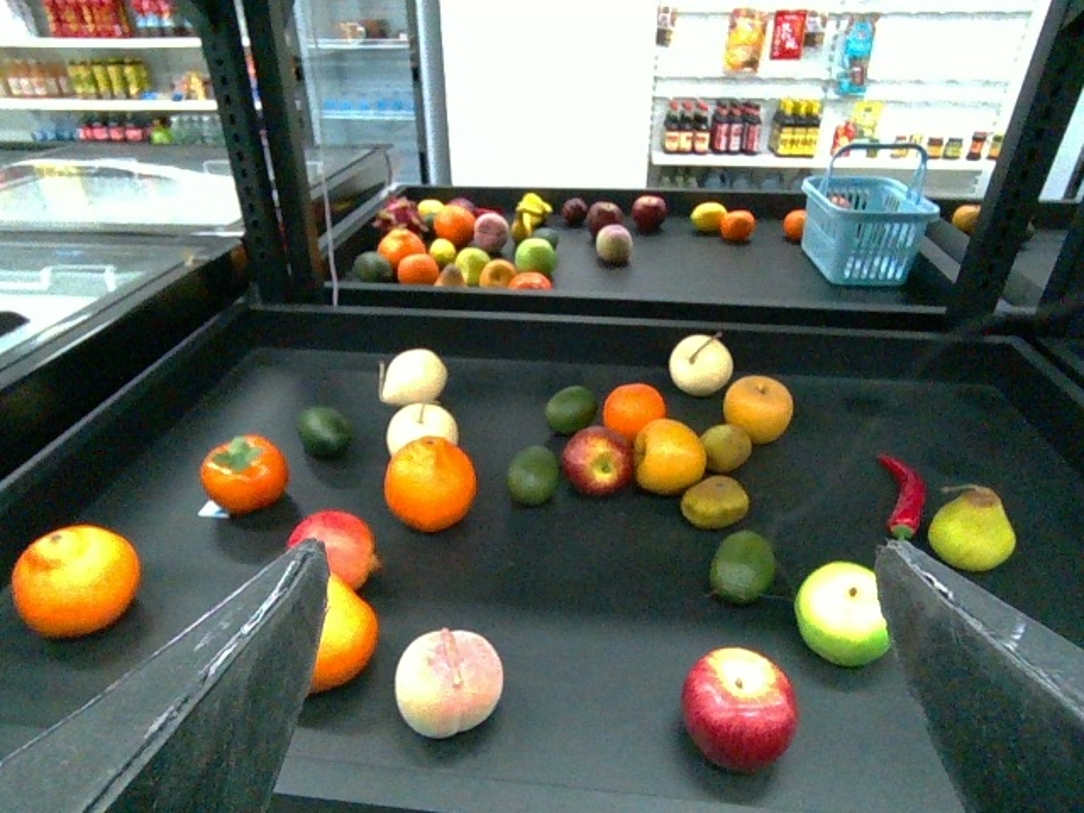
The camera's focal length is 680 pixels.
With the gripper opened to 4cm, will the red apple fit between the fingers? Write 1 for yes and 0 for no.
0
Nearer to camera: the red apple, or the red chilli?
red apple
